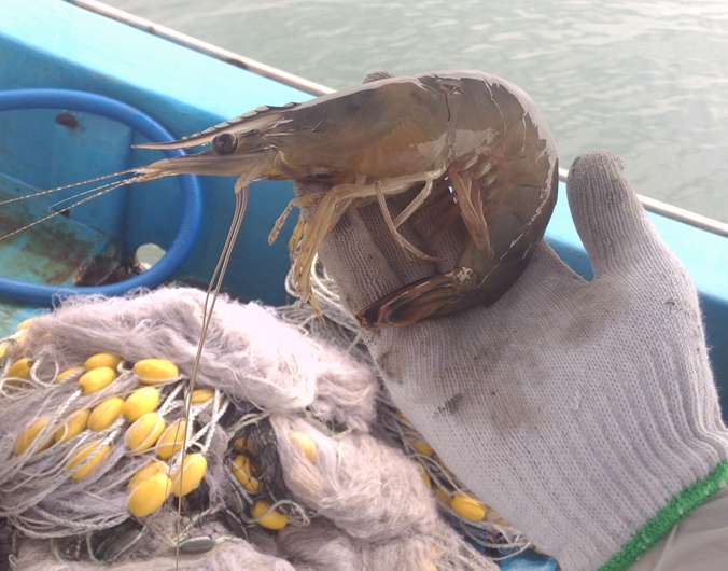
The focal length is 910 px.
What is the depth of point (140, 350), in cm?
39.1
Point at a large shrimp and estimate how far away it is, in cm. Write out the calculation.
Pixel: (395, 158)
Edge pixels: (140, 145), (554, 197)
Size in the image = sqrt((554 - 140)^2 + (197 - 145)^2) = 417 px
Actual size: about 17.5 cm
Distance from the camera = focal length * actual size / size in the image = 910 * 17.5 / 417 = 38.2 cm
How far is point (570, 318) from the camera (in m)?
0.348
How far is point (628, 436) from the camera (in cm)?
31.5
